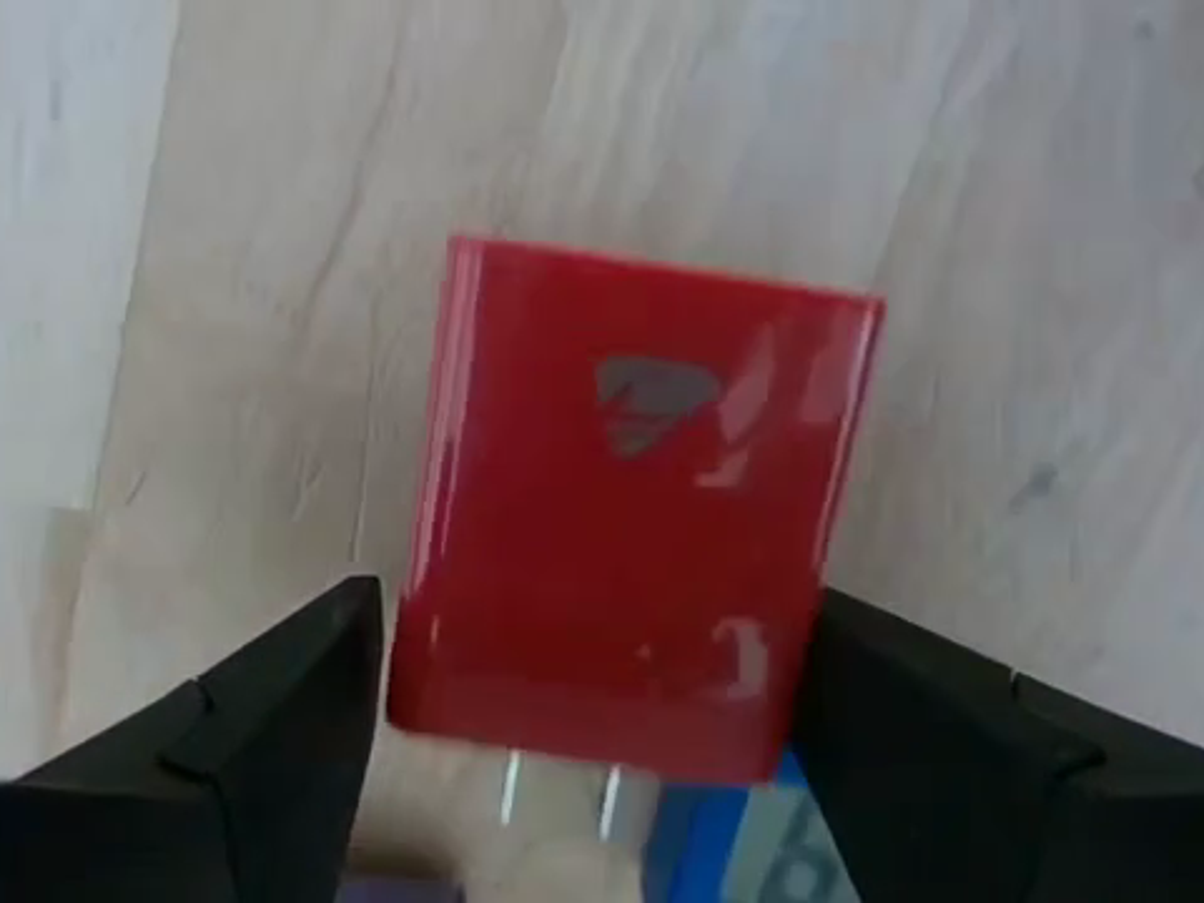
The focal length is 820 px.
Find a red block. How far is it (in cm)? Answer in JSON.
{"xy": [625, 512], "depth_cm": 8.4}
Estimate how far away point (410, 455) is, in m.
0.11
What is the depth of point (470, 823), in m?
0.13
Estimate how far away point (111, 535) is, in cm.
11.7
